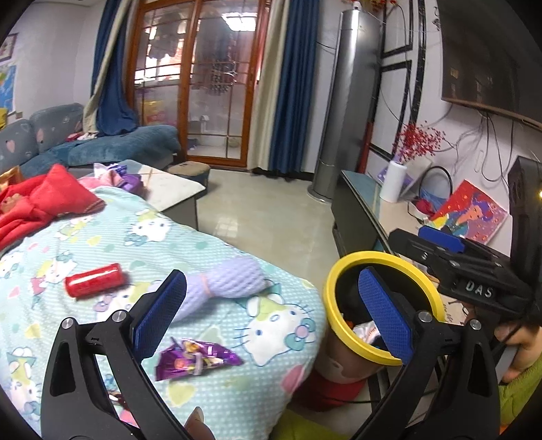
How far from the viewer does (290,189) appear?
1.962 meters

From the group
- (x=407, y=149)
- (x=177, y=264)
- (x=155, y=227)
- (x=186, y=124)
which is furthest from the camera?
(x=186, y=124)

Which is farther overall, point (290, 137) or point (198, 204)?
point (290, 137)

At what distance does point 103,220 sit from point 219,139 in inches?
84.23

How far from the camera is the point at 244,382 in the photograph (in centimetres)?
15.6

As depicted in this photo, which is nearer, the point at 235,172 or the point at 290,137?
the point at 290,137

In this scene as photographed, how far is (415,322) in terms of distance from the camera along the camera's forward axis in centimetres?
6.2

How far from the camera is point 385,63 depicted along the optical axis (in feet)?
4.133

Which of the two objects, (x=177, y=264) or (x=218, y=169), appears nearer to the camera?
(x=177, y=264)

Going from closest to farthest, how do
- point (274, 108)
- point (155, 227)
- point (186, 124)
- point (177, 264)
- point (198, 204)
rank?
point (177, 264) → point (155, 227) → point (198, 204) → point (274, 108) → point (186, 124)

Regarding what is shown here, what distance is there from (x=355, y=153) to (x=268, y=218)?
0.964 m

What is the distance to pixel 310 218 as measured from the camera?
1568 millimetres

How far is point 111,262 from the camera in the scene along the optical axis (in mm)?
258

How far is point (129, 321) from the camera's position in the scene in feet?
0.205

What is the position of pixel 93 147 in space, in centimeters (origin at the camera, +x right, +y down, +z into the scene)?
(-152.1, -61.1, 124.9)

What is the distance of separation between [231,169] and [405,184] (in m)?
1.759

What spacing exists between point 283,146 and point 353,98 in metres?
0.789

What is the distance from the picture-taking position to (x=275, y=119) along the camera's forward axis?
1.760 meters

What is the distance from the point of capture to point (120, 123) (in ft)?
5.517

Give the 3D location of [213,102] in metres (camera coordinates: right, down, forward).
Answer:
(-0.634, -1.296, 2.032)

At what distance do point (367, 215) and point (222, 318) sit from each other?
2.582 ft

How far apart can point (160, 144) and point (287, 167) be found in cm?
125.6

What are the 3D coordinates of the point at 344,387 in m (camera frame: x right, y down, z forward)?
(0.182, 0.420, 0.381)
